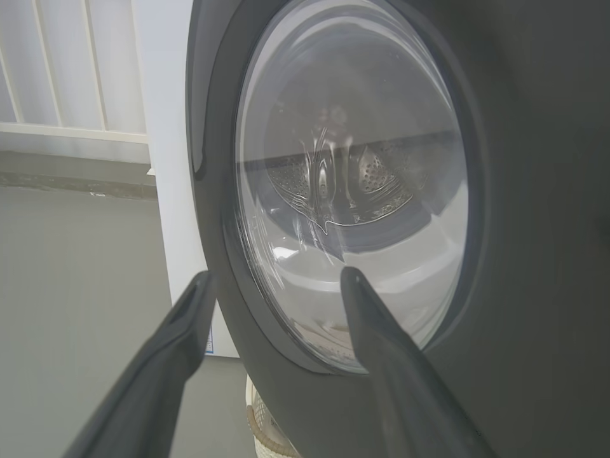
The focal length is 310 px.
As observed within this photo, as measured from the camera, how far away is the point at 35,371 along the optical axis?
567 millimetres

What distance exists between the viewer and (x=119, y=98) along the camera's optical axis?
1079mm

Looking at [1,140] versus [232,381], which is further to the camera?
[1,140]

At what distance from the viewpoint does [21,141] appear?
47.85 inches

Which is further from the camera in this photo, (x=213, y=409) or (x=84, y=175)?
(x=84, y=175)

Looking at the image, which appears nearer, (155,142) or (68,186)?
(155,142)

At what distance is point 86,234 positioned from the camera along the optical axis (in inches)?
38.59

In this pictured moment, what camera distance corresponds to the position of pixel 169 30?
1.154 ft

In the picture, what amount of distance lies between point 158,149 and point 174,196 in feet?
0.240

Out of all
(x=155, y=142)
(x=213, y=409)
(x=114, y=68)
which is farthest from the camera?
(x=114, y=68)

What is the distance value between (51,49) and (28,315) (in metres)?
0.899

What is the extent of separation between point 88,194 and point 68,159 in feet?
0.670

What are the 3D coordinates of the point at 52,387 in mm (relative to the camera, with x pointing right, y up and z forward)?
(-469, -295, 548)

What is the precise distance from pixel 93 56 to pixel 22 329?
0.891 m

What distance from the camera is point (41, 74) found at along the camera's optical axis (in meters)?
1.016

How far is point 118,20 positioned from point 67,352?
1001 mm

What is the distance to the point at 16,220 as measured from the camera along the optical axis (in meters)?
0.996

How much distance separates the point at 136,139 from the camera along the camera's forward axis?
1.156 metres

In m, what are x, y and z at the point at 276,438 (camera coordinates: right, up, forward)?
(-0.038, -0.273, 0.410)

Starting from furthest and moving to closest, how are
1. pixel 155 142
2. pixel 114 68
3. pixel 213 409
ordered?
pixel 114 68 → pixel 213 409 → pixel 155 142

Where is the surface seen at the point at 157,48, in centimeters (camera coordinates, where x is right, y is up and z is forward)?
(-17.9, 21.9, 36.0)

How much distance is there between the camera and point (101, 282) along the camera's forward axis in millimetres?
802

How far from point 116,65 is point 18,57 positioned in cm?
35.4
